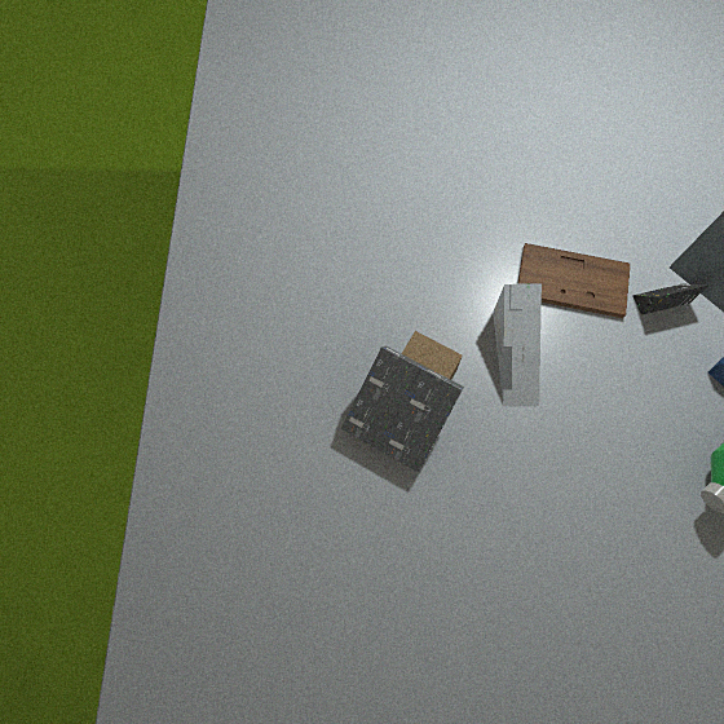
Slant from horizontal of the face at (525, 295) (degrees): 29 degrees
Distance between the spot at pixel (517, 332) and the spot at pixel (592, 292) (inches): 5 in
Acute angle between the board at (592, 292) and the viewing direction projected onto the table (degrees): 76 degrees
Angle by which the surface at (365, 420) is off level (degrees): 30 degrees
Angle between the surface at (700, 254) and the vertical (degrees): 39 degrees
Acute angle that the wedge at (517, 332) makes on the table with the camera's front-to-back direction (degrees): 1 degree
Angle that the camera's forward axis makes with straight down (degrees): 22 degrees
